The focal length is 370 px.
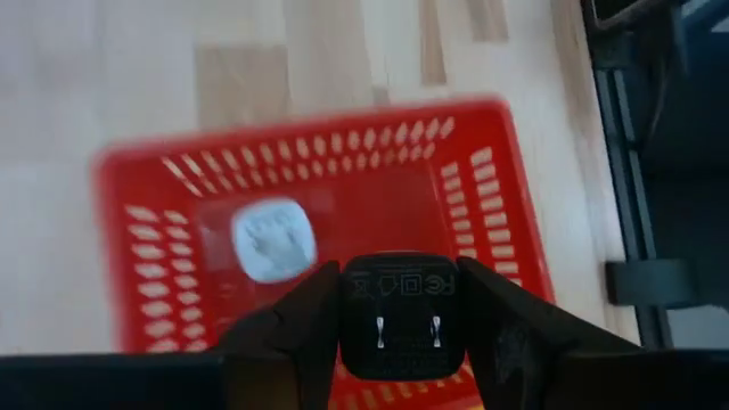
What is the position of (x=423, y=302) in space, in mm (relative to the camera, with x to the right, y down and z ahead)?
(14, 23, 92)

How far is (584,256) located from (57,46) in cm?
29.7

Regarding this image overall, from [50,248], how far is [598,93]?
30.7 cm

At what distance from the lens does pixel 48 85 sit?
0.172 metres

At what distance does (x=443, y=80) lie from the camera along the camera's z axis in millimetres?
209

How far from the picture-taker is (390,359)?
0.300 feet

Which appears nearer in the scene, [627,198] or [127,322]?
[127,322]

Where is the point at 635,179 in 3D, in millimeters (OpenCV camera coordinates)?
(165, -18, 224)

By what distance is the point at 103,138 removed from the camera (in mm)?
174

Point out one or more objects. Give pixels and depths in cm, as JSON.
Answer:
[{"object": "red tray", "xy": [478, 205], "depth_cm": 17.2}, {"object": "black plug block", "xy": [396, 316], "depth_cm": 9.2}]

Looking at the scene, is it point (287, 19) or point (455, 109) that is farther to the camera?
point (287, 19)

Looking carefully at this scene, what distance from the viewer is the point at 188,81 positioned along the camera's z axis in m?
0.184

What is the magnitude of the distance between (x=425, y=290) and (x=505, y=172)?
3.24 inches

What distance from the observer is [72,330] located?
0.163 m

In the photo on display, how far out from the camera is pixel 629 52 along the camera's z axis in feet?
0.709

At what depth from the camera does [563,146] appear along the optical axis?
21.8cm

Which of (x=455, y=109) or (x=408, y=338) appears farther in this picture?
(x=455, y=109)

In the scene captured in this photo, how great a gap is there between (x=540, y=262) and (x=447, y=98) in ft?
0.353
